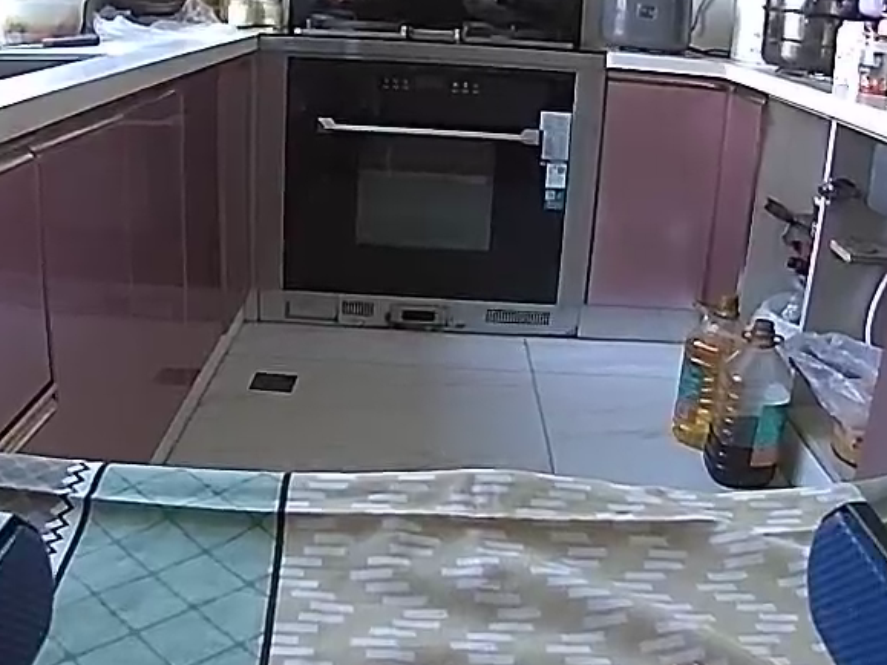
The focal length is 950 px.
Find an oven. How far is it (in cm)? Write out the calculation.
Location: (432, 204)
Edges: (284, 174), (589, 198)
Span in pixels = √((589 - 284)² + (198 - 174)²) = 306 px
Actual span ≈ 81.4 cm
Distance = focal length · actual span / span in pixels = 950 · 81.4 / 306 = 252.7 cm
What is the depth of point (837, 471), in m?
1.633
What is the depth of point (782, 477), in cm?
185.2
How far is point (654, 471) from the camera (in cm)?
190.7
